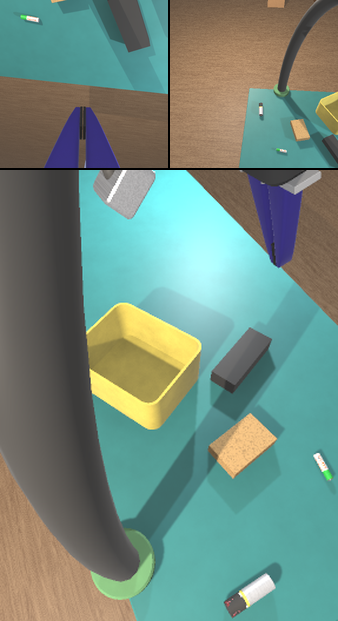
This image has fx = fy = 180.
**Question:** what depth is the battery at (29, 18) at
(Unit: feet) Answer in JSON.
**Answer:** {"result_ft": 1.4}

**Question:** Which is farther out, the block at (129, 19) or the spot at (81, 70)? Answer in JSON.
**Answer:** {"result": "spot at (81, 70)"}

**Question:** I'd like to know the distance between the spot at (81, 70) and the block at (129, 19). (Unit: feet) Answer in JSON.
**Answer:** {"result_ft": 0.7}

**Question:** What's the camera-distance offset of the spot at (25, 136) beyond the spot at (67, 109)? (Unit: feet) Answer in JSON.
**Answer:** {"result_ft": 2.3}

**Question:** Can you tell if the spot at (23, 91) is more than 3 feet away from the camera? Answer in JSON.
**Answer:** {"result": true}

